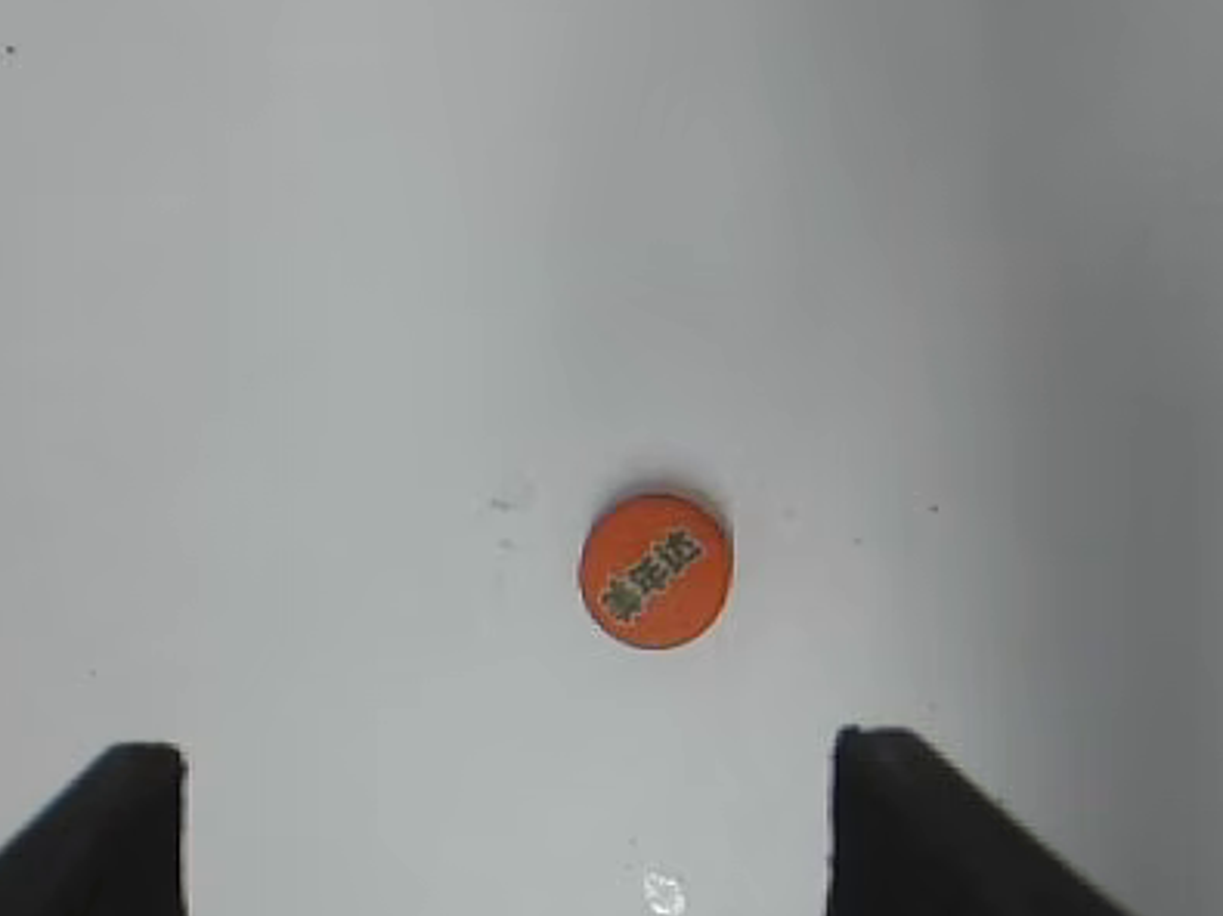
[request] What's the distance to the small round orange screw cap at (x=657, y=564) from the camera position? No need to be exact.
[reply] Approximately 11 in.
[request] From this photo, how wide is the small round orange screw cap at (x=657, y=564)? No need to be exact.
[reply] It measures about 1 in.
